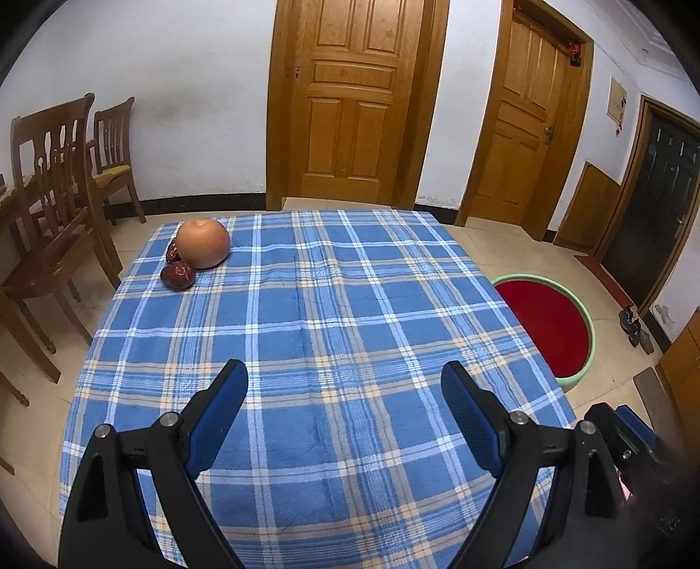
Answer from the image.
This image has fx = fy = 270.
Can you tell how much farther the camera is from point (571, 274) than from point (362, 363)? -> 136.1 cm.
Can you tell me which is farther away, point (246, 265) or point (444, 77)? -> Point (444, 77) lies farther out.
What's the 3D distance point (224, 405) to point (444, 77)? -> 179.6 cm
